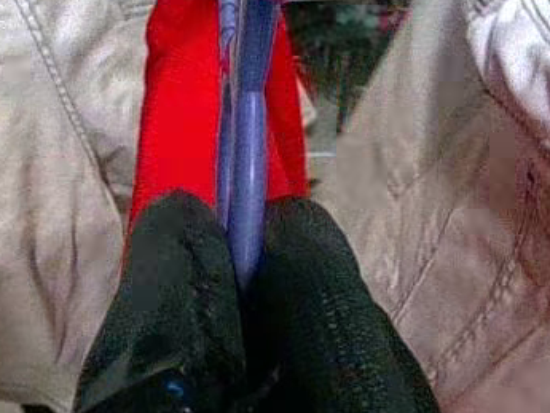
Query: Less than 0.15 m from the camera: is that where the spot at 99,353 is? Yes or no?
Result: yes
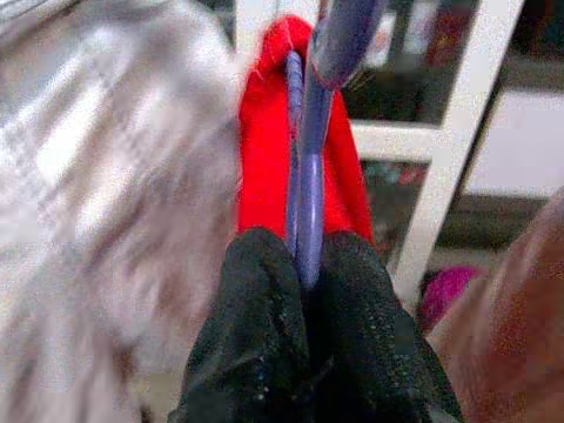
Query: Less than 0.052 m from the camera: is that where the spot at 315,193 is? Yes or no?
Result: no
